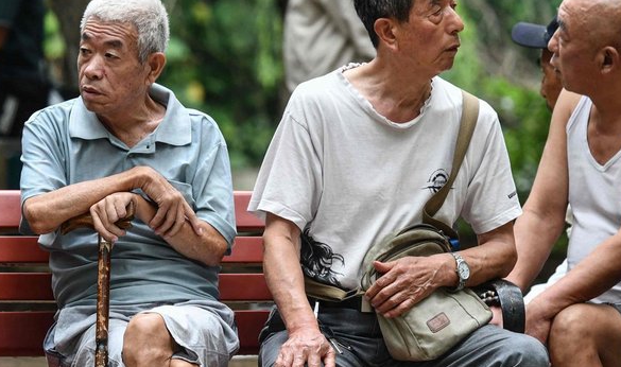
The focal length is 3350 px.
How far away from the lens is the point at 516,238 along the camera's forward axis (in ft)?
34.7

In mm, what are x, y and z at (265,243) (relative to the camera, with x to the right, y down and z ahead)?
(-121, 163, 9109)

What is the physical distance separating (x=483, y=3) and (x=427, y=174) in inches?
1080

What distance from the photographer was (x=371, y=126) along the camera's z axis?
9267 mm

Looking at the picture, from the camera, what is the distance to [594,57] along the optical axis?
32.8ft

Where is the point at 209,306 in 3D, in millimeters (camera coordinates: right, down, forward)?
(-277, 337, 9186)

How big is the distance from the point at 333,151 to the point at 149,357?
1031 millimetres

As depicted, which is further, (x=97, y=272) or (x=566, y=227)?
(x=566, y=227)

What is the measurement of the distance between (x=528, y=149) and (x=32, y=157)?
11.3 meters

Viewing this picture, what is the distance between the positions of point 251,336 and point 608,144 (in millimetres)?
1253

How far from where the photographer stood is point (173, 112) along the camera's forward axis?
950 centimetres

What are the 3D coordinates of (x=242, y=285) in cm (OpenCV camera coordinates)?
(-20, 31, 998)

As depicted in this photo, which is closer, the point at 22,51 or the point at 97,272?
the point at 97,272

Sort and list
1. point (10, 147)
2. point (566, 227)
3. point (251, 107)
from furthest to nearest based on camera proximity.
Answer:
point (251, 107) > point (10, 147) > point (566, 227)

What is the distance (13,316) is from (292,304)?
1.18 m

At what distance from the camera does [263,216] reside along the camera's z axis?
1004 cm

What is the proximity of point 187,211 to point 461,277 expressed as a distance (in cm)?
76

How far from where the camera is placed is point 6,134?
17239mm

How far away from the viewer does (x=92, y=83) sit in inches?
362

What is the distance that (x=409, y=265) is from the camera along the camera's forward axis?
8959 millimetres

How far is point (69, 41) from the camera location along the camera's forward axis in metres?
18.5

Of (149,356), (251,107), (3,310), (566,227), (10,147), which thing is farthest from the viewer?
(251,107)
